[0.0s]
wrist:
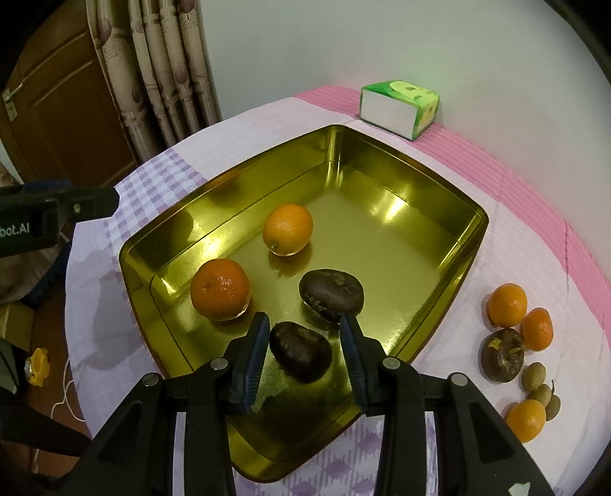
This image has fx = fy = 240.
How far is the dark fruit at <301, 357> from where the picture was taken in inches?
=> 4 inches.
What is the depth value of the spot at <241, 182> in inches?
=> 7 inches.
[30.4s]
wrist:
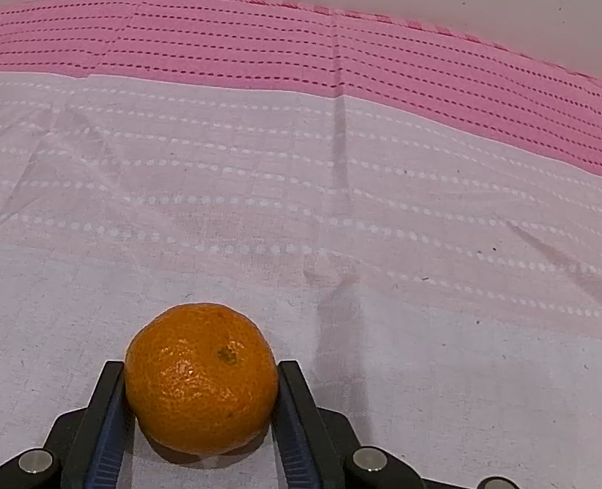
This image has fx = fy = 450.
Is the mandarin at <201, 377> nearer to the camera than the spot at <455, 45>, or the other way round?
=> The mandarin at <201, 377>.
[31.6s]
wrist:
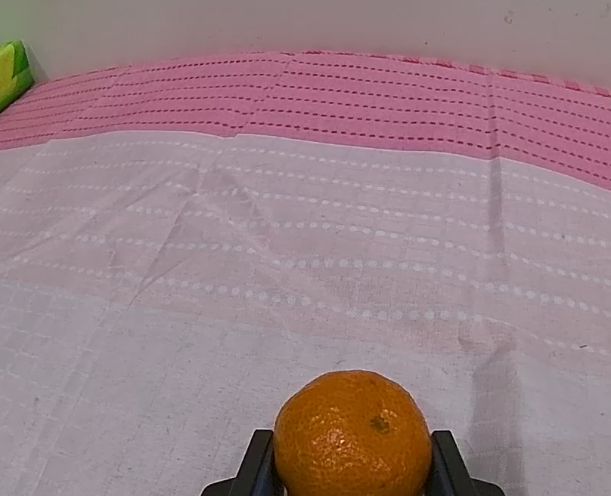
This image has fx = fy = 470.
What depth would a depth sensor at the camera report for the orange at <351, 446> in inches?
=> 4 inches.
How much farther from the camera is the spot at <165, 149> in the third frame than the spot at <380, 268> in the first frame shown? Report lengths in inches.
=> 4 inches.
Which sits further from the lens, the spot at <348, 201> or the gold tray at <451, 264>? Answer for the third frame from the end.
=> The spot at <348, 201>.
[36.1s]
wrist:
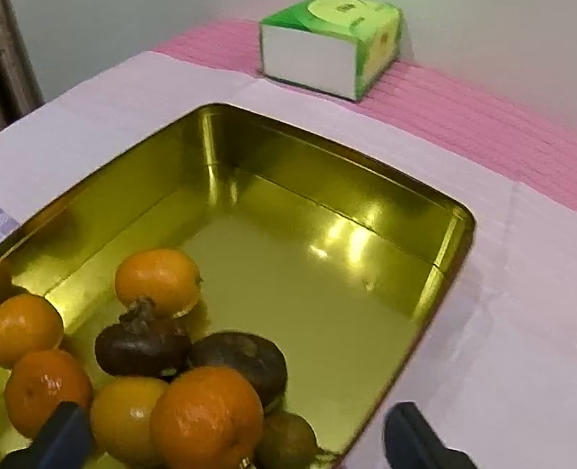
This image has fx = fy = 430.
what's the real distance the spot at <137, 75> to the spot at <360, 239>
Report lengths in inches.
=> 12 inches.
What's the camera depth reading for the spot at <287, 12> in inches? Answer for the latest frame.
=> 14 inches.
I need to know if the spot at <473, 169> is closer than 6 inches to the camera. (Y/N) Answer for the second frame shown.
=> N.
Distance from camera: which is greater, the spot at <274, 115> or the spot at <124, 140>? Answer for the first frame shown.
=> The spot at <124, 140>.
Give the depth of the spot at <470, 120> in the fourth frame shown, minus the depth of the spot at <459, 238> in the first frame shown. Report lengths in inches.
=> 7 inches.
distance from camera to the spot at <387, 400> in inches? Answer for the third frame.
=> 4 inches.
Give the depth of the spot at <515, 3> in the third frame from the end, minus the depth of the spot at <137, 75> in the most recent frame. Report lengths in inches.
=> -3 inches.
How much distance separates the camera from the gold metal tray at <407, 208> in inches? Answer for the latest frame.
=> 9 inches.
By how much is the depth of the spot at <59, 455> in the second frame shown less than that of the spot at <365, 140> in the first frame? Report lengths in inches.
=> 5 inches.
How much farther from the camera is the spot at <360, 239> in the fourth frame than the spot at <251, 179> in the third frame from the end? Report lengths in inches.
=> 2 inches.
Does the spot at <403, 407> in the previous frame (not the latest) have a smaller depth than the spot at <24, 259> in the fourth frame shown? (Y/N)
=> Y.
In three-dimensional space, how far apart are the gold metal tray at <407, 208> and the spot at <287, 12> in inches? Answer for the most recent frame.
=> 9 inches.
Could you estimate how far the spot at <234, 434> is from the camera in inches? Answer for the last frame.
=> 5 inches.
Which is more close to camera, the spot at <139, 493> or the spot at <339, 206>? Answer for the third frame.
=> The spot at <139, 493>.
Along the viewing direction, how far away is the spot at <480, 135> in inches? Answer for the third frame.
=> 10 inches.
